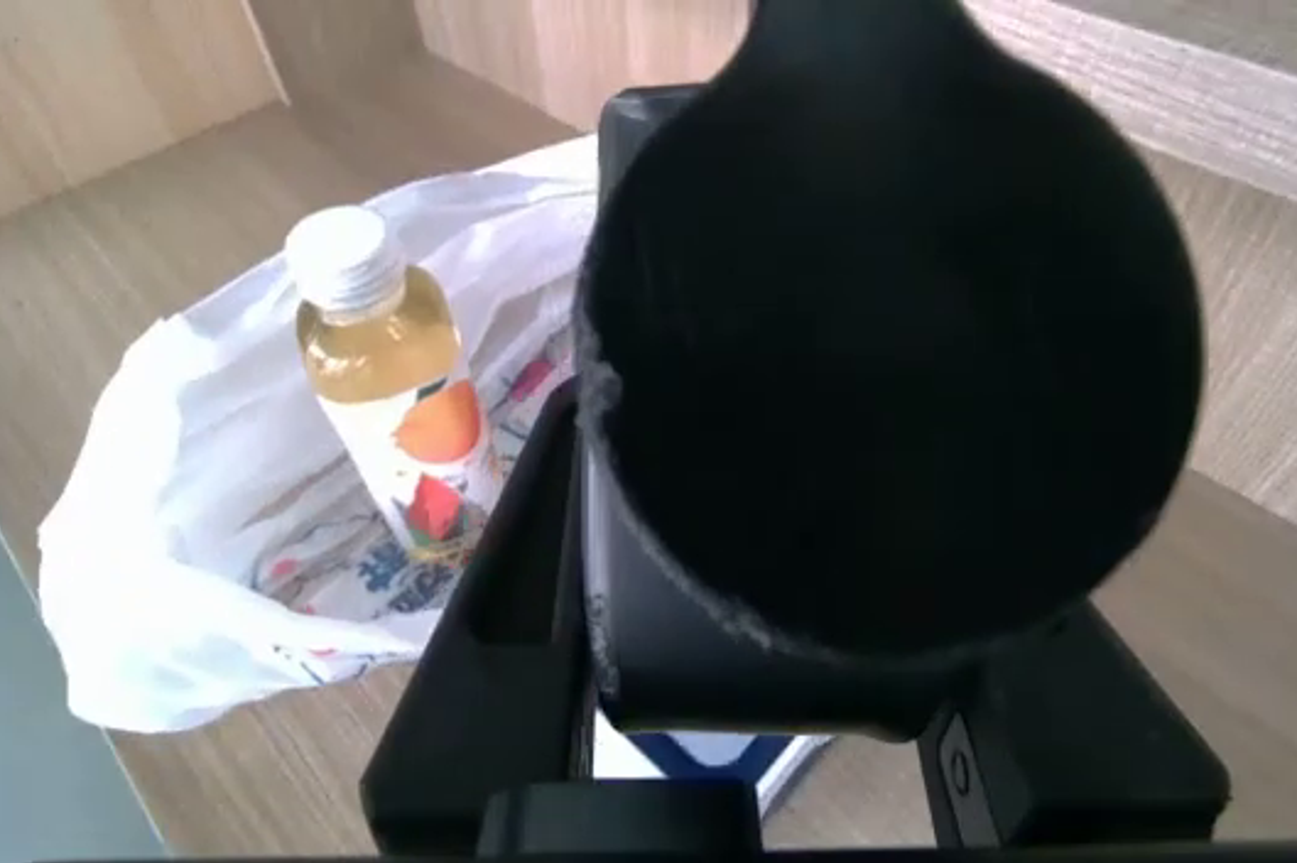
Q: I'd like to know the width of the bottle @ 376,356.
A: 2.3 inches.
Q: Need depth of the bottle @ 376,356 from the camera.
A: 12.1 inches.
